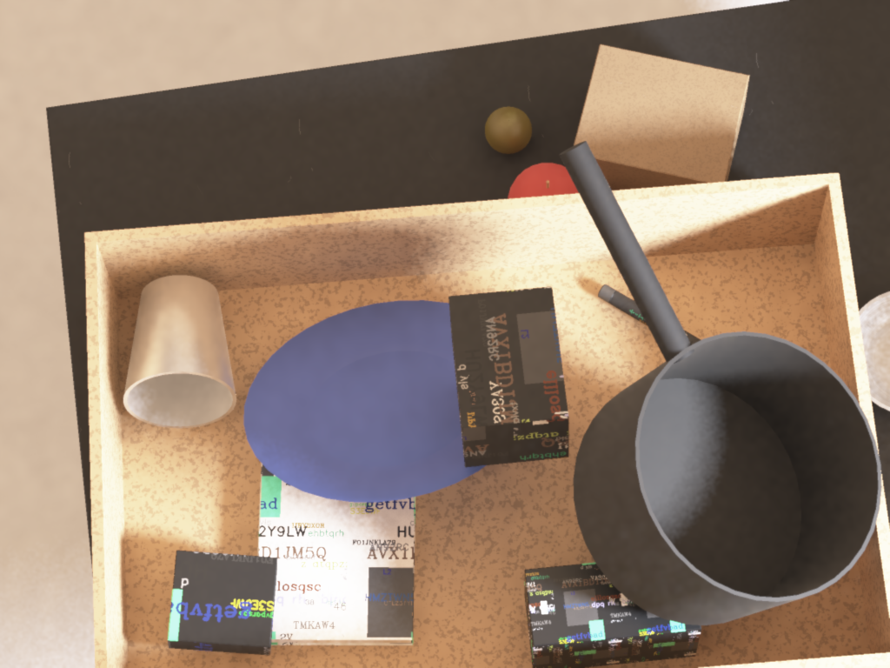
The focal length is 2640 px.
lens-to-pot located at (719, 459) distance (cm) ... 202
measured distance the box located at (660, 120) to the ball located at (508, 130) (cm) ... 13
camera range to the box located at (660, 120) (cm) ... 217
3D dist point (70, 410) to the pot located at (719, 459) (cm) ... 128
